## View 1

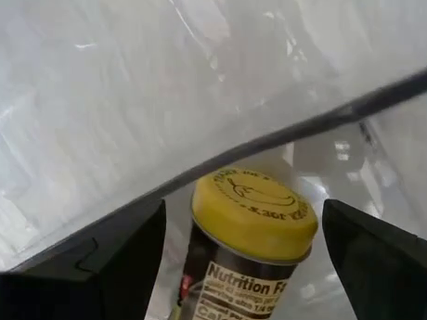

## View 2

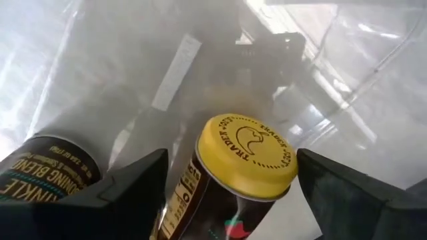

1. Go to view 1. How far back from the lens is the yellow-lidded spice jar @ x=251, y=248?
The camera is 0.088m from the yellow-lidded spice jar @ x=251, y=248.
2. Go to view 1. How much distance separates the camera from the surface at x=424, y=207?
Roughly 0.142m from the viewpoint.
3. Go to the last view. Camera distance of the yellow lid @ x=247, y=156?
0.089m.
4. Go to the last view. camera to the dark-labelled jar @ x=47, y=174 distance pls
Approximately 0.116m.
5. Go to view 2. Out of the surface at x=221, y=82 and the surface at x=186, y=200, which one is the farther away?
That would be the surface at x=221, y=82.
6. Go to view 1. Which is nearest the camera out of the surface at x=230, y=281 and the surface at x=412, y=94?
The surface at x=230, y=281 is closer.
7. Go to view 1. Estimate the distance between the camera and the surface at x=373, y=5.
I'd estimate 0.118m.
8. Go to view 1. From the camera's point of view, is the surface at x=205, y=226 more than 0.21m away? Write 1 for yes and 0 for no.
0
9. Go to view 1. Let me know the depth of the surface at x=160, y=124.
I'd estimate 0.142m.
